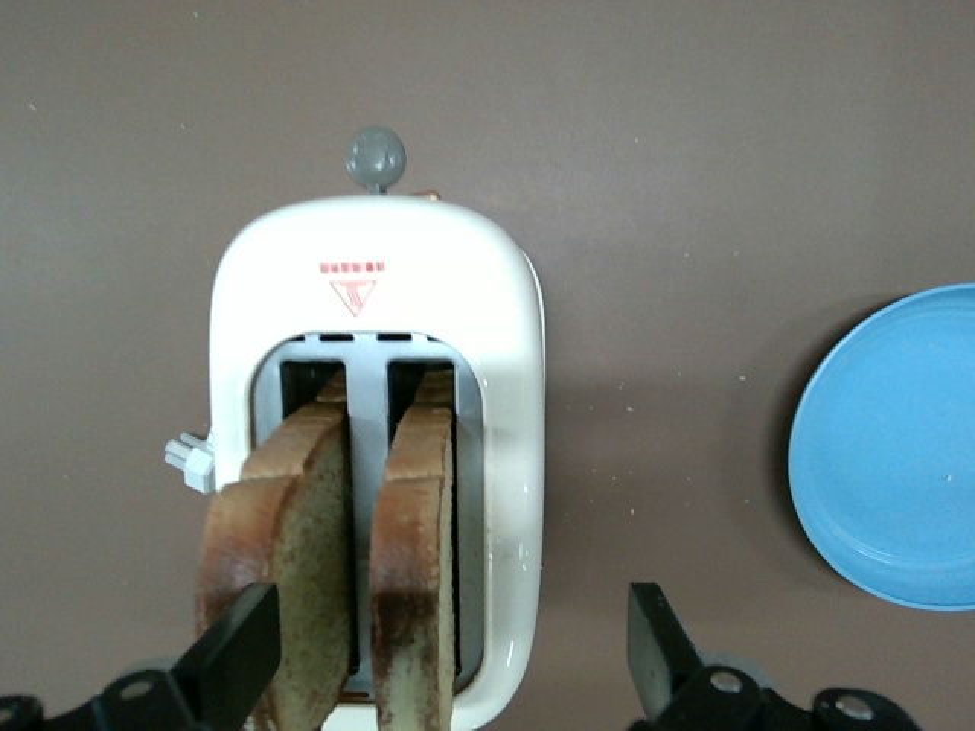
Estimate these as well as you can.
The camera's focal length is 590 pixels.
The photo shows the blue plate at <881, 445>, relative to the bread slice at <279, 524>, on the right.
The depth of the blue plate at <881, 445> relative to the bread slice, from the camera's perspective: farther.
